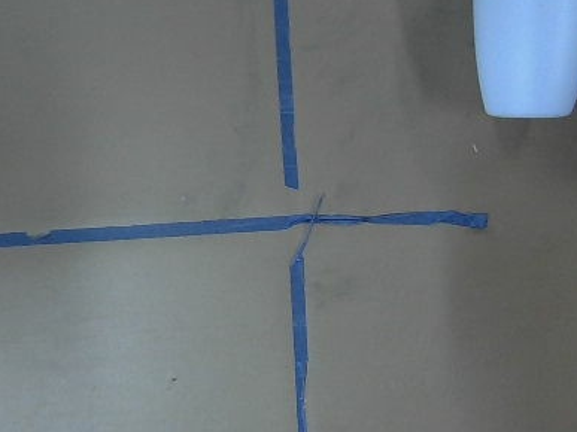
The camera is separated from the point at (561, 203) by 48 cm.
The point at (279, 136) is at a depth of 48 cm.
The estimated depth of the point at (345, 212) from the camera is 49 cm.
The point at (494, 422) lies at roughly 50 cm from the camera.
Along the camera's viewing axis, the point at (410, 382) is 50 cm out.
